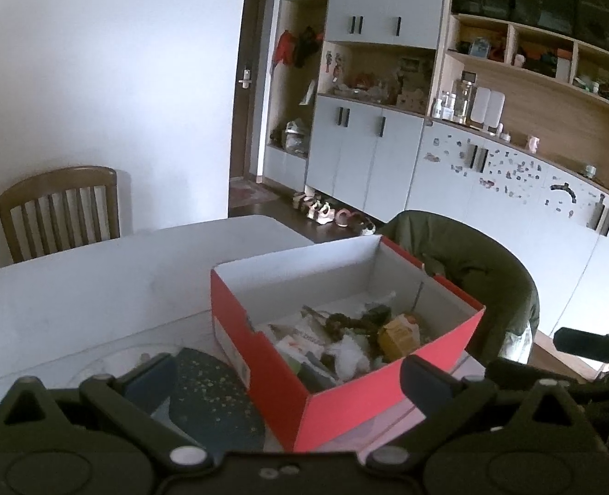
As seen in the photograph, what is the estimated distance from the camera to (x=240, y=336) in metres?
0.332

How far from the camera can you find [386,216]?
2294mm

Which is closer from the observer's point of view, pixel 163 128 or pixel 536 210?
pixel 163 128

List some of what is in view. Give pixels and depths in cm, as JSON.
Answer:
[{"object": "white table", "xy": [68, 294], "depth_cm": 44.1}, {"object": "yellow packet", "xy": [397, 337], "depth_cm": 38.4}, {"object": "wooden chair", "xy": [61, 214], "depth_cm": 96.4}, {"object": "red cardboard box", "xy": [372, 391], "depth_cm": 28.9}]

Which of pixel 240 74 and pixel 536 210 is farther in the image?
pixel 240 74

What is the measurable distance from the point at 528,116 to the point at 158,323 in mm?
2156

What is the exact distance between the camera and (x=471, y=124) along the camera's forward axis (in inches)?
75.13

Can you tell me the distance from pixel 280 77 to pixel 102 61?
2196 mm

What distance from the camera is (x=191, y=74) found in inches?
45.08

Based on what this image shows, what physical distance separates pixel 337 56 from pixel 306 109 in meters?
0.544

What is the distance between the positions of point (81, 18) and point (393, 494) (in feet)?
4.342

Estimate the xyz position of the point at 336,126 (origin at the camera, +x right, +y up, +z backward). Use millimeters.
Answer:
(241, 898, -2430)

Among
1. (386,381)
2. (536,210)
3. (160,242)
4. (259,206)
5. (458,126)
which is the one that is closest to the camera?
(386,381)

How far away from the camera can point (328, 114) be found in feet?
8.050

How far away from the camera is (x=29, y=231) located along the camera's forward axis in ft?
2.874

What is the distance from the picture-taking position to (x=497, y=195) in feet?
5.412

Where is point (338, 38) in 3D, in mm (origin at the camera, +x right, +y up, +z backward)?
(261, 1543, -2190)

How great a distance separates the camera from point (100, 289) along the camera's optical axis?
18.41 inches
